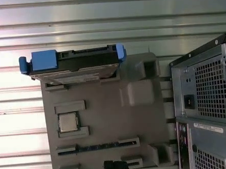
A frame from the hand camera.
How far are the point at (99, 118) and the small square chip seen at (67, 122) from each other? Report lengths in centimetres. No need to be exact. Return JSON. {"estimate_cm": 6}
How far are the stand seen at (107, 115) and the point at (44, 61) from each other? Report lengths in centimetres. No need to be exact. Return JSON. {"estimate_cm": 18}
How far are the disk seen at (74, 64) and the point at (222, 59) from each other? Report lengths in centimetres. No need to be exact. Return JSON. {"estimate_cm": 16}
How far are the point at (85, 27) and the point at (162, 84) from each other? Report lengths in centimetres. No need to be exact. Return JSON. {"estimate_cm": 18}
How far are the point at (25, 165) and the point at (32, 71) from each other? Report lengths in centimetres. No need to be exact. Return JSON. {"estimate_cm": 23}
